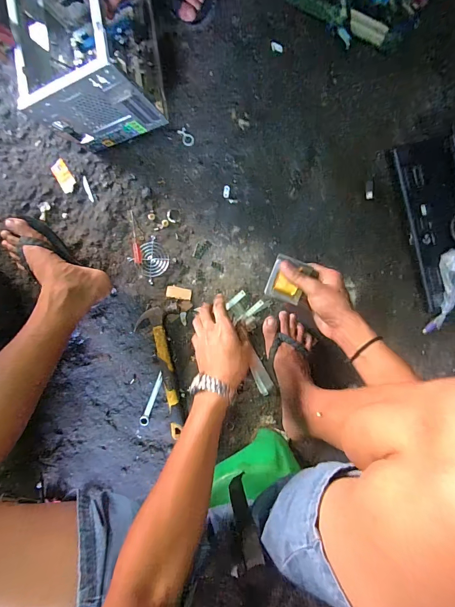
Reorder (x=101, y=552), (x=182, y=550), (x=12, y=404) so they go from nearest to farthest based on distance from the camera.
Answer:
(x=182, y=550), (x=101, y=552), (x=12, y=404)

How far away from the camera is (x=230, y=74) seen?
71.9cm

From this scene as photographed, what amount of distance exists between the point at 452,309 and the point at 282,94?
58.0 centimetres

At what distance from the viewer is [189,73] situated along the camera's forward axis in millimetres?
708

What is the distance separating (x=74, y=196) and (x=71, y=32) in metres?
0.324

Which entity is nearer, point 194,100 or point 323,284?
point 323,284

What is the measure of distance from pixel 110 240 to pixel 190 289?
20.2cm

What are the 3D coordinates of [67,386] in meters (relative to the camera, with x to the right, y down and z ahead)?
(-0.344, 0.178, 0.677)

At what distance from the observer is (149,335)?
0.678 metres

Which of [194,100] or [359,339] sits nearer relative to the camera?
[359,339]

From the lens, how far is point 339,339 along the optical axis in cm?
46.6

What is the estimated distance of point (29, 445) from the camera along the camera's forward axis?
2.147 ft

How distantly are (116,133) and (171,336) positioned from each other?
0.420m

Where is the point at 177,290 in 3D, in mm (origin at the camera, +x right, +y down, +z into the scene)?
(-106, -26, 685)

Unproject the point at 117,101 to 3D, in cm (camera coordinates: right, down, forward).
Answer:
(-19.4, -35.4, 57.1)

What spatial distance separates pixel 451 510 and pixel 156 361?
58.2 cm

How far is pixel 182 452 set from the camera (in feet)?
1.290

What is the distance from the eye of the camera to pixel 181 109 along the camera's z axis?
0.708 meters

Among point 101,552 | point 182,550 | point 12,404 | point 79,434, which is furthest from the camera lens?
point 79,434

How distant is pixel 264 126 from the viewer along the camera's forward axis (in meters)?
0.720

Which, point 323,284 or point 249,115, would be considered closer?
point 323,284

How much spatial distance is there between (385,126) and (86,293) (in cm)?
70.3
